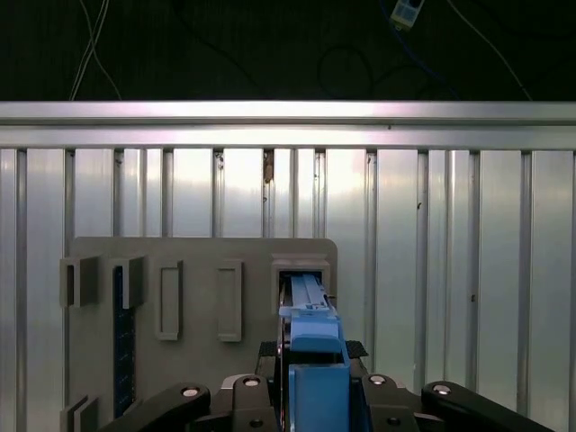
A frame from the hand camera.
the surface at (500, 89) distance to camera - 108.3 cm
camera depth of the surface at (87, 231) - 28.3 cm
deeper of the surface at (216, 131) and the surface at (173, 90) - the surface at (173, 90)
